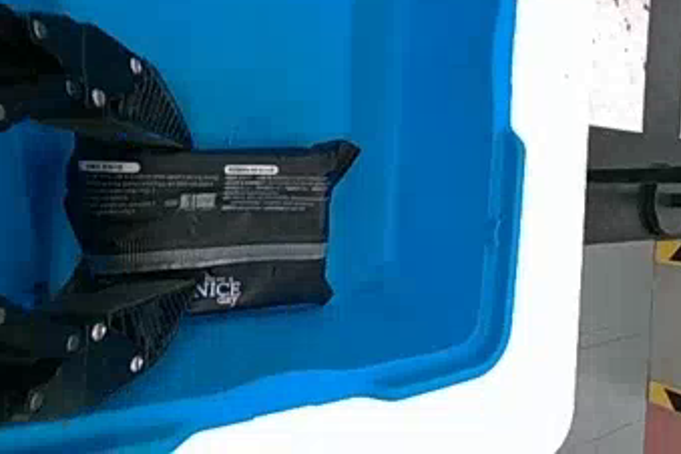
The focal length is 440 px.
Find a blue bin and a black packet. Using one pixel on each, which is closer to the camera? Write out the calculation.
Blue bin: pixel (302, 57), depth ~ 23.3 cm
Black packet: pixel (209, 217), depth ~ 18.3 cm
Comparison: 18.3 < 23.3
Answer: black packet
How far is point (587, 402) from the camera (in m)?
1.715
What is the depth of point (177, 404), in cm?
14.5
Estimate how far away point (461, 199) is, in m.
0.228
